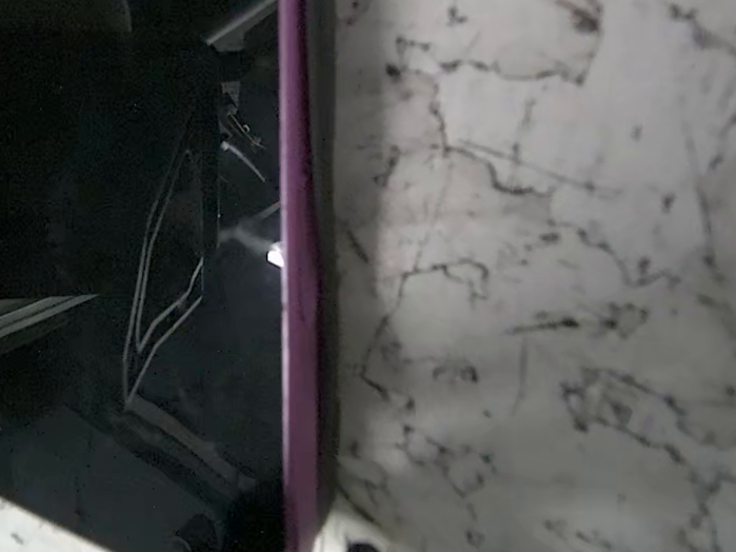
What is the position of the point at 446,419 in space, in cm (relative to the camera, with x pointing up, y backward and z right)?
(-1.8, -10.2, 1.0)

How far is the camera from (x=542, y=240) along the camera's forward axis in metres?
0.090

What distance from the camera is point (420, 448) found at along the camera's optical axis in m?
0.105

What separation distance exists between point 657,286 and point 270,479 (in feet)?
0.191

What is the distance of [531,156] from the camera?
0.284 ft

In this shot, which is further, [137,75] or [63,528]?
[63,528]

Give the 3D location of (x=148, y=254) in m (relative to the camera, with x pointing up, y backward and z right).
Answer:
(0.003, -0.101, -0.033)

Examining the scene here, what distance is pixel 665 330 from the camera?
8.9 centimetres

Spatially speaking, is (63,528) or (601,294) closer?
(601,294)

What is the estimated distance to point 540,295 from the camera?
0.302ft

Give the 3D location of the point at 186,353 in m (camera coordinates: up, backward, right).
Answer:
(-0.010, -0.104, -0.027)

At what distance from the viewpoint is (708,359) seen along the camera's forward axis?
0.089 m

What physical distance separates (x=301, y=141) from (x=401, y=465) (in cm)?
4.8

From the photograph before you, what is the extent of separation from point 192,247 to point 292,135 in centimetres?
2.4

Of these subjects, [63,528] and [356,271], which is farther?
[63,528]

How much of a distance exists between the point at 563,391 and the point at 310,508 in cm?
3.7

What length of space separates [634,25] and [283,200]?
0.143 feet

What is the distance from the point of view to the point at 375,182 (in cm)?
9.3

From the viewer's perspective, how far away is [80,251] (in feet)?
0.343

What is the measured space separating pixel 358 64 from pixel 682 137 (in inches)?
1.49

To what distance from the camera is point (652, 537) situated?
9.9 centimetres
